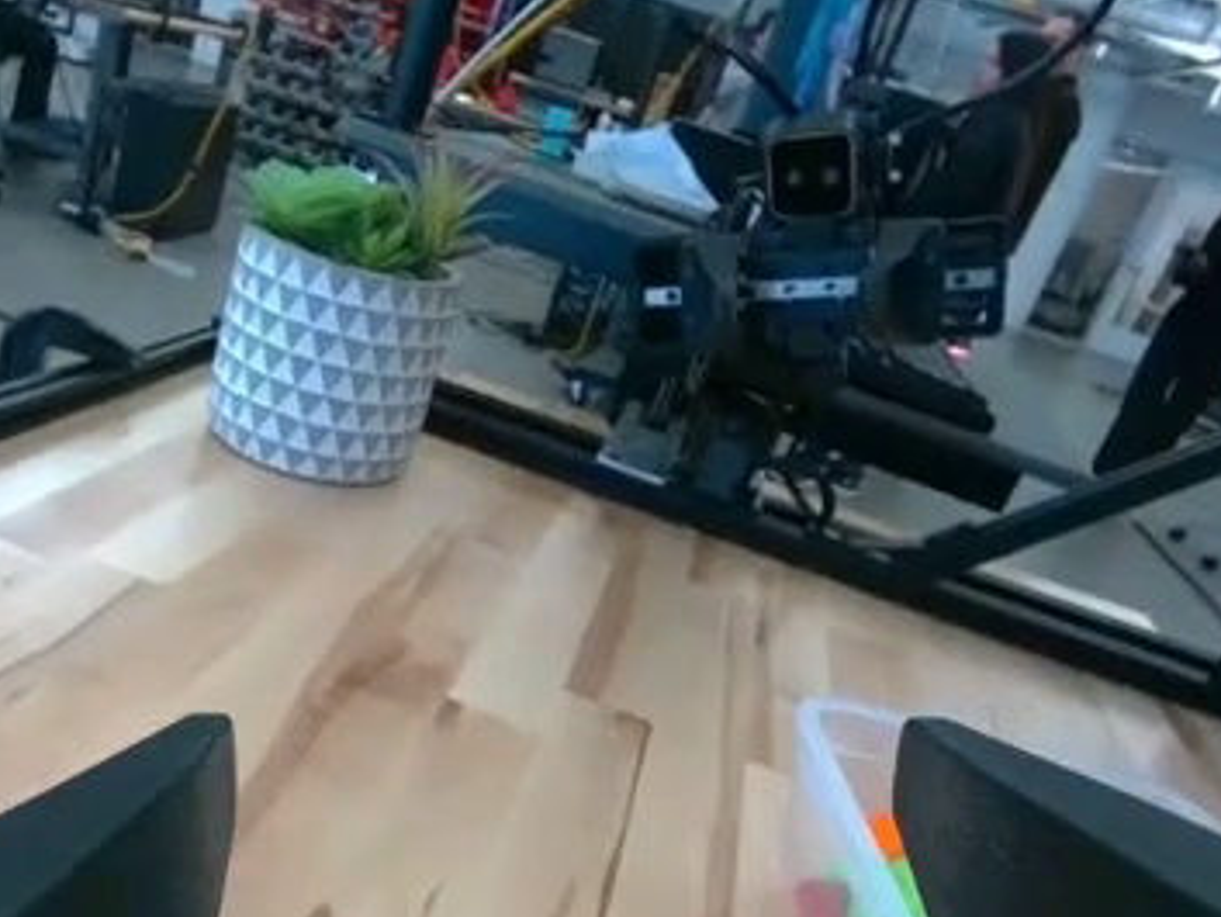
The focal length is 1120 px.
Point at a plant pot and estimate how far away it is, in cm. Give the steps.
Location: (333, 330)
Edges: (219, 338), (430, 390)
Apparent span = √((430 − 219)² + (390 − 338)²) = 217 px
Physical span ≈ 11.2 cm
Distance from the camera = focal length × physical span / apparent span = 1120 × 11.2 / 217 = 57.8 cm
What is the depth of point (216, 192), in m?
4.10
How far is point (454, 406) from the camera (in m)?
0.67
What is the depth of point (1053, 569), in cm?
73.6
